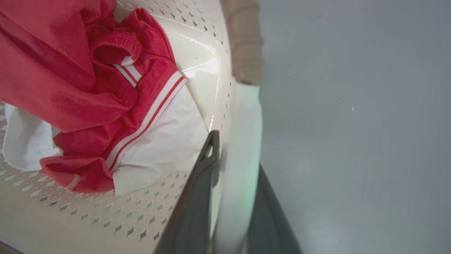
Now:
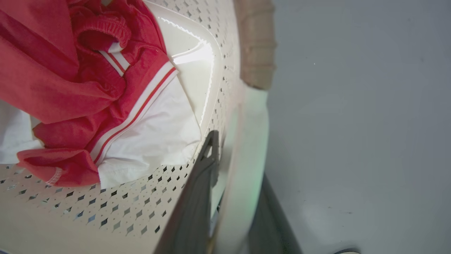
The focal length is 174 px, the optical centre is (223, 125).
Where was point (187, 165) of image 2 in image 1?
out of view
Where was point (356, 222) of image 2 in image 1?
out of view
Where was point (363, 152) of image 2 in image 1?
out of view
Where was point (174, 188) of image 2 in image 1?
out of view
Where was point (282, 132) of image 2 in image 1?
out of view
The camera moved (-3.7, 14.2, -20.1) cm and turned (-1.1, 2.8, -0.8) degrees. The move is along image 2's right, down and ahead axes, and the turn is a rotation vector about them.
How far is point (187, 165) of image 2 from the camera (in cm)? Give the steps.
In image 1: out of view, so can't triangulate
Depth by eye ≈ 23.5 cm
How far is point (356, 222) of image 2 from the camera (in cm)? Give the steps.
In image 1: out of view, so can't triangulate
Depth by eye ≈ 36.5 cm
